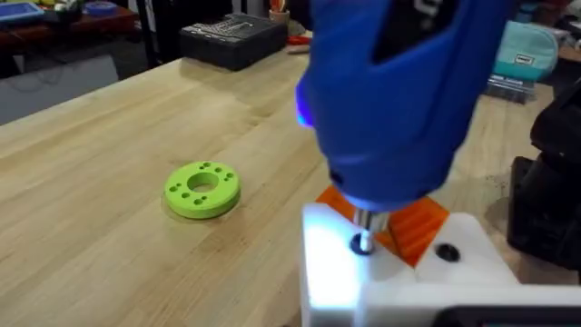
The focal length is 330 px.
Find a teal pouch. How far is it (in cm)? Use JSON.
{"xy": [527, 57], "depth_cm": 67.4}
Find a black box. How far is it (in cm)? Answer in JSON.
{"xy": [231, 44], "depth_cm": 70.1}
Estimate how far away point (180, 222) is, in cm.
37.9
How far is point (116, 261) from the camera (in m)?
0.33
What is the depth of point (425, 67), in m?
0.10
